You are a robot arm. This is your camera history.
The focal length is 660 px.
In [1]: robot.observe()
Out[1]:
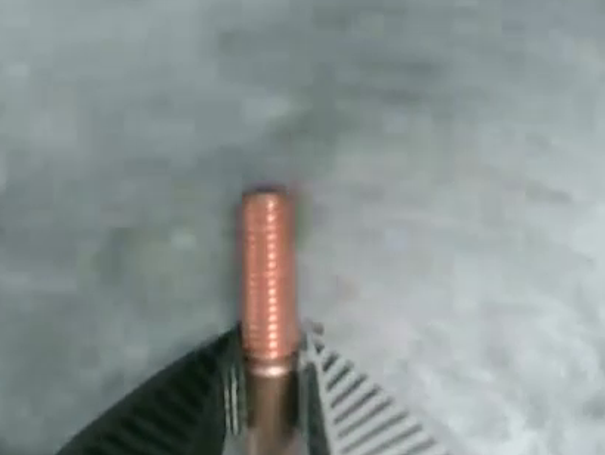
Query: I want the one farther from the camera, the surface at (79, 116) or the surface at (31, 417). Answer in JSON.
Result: {"value": "surface at (31, 417)"}
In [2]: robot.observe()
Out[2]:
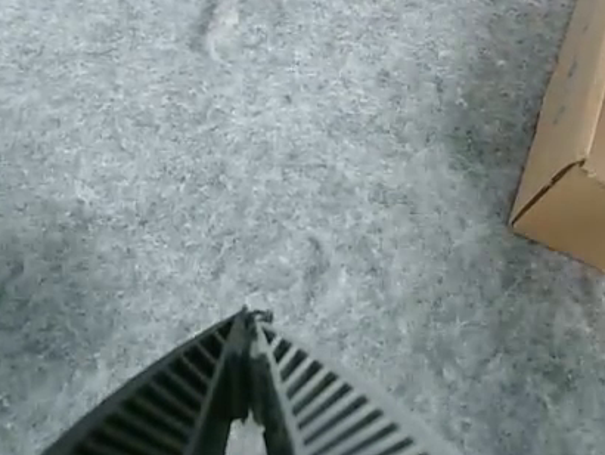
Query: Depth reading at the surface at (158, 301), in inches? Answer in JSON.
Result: {"value_in": 8.4}
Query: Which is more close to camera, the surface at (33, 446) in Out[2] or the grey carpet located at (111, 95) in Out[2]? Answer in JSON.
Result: {"value": "surface at (33, 446) in Out[2]"}
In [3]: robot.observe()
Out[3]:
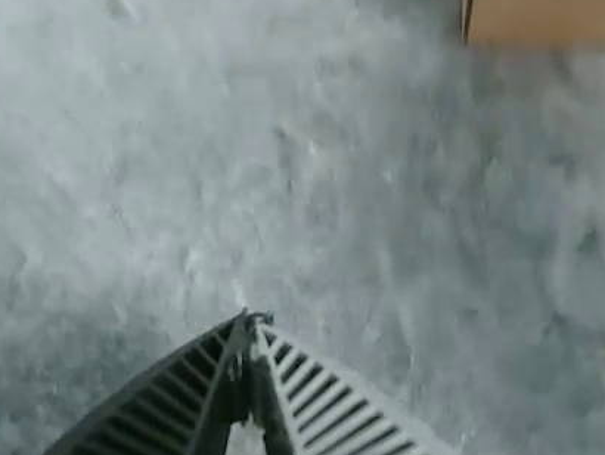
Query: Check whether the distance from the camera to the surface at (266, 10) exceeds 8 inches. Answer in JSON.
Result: {"value": true}
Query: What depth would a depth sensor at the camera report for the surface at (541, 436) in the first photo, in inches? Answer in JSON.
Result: {"value_in": 5.6}
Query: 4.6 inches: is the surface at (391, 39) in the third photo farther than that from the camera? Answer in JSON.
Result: {"value": true}
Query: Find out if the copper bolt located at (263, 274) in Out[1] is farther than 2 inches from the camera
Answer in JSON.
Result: {"value": true}
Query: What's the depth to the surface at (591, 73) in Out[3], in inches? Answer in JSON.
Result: {"value_in": 8.8}
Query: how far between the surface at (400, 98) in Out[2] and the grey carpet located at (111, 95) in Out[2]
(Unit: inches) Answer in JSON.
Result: {"value_in": 4.3}
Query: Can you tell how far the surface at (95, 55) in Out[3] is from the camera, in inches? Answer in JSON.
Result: {"value_in": 10.1}
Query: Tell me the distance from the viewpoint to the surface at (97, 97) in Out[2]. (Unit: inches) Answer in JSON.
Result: {"value_in": 9.5}
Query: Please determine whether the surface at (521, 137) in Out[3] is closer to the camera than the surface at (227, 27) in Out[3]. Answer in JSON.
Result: {"value": true}
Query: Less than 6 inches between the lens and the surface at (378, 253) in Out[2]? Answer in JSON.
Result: {"value": false}
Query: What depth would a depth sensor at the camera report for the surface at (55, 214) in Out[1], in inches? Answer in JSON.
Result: {"value_in": 5.0}
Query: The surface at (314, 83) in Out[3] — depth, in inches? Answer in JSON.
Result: {"value_in": 9.3}
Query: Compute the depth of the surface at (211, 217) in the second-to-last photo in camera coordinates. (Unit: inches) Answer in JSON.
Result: {"value_in": 9.0}
